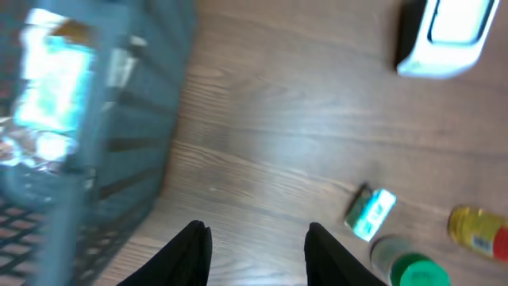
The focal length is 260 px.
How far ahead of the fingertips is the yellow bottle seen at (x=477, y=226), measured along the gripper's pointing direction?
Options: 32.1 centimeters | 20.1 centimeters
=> 20.1 centimeters
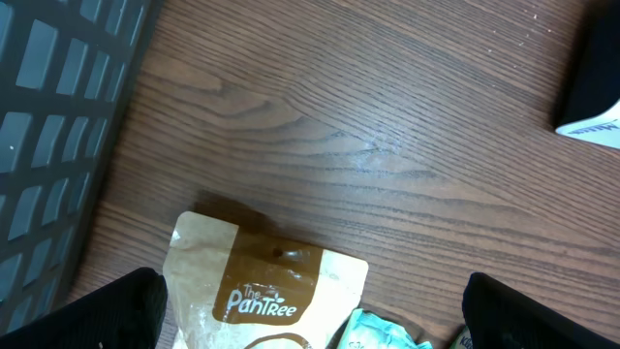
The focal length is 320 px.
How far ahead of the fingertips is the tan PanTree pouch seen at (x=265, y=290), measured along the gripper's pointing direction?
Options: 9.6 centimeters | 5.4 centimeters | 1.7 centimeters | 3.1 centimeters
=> 9.6 centimeters
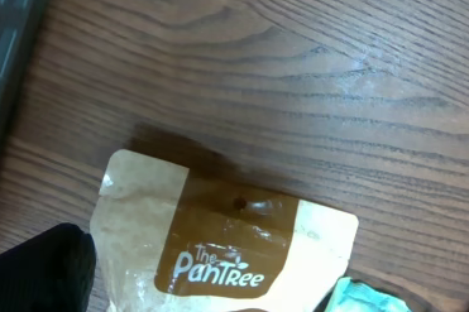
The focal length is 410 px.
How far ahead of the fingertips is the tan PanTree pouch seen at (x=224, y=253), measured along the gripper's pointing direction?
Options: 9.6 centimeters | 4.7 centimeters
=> 9.6 centimeters
